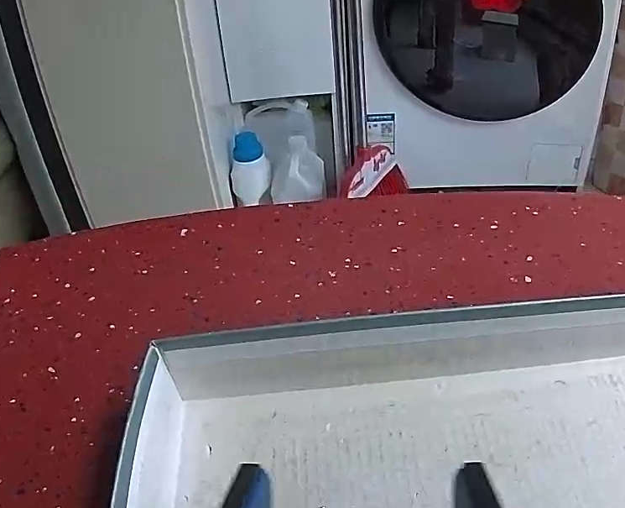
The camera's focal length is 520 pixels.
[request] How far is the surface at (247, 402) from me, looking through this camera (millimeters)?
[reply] 197
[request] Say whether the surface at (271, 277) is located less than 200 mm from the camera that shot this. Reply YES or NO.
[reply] NO
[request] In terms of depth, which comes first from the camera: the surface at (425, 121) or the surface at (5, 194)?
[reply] surface at (5, 194)
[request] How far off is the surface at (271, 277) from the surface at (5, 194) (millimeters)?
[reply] 797
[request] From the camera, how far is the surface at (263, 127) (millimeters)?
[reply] 1137
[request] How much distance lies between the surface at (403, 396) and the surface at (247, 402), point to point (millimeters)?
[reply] 62
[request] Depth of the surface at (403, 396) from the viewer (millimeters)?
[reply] 191
